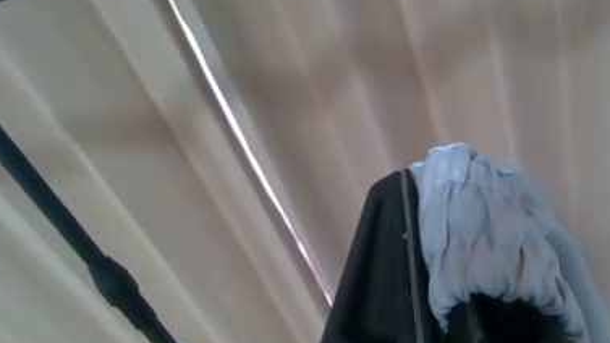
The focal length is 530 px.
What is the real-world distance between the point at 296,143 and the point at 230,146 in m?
0.10

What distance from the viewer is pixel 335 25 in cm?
70.4

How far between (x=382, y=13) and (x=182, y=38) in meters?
0.26

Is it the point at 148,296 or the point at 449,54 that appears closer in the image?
the point at 449,54

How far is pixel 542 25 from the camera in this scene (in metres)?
0.70

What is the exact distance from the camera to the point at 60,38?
0.77 meters

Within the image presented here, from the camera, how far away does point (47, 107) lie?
799mm

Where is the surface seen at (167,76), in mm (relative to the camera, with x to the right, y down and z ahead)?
(-185, -130, 783)

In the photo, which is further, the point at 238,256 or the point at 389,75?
the point at 238,256

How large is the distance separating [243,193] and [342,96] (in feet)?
0.76

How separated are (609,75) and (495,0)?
0.22 m

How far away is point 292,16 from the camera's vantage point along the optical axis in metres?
0.72

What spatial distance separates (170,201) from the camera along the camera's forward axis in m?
0.92

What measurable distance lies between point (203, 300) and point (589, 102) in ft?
2.48

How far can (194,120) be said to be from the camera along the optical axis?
32.07 inches

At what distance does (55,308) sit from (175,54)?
0.64m

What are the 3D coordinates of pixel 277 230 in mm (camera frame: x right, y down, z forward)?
(-44, 100, 918)

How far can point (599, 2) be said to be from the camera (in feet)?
2.22

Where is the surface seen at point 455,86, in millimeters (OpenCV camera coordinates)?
(220, -125, 764)

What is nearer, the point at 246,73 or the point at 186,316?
the point at 246,73

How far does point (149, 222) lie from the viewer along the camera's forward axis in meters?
0.92
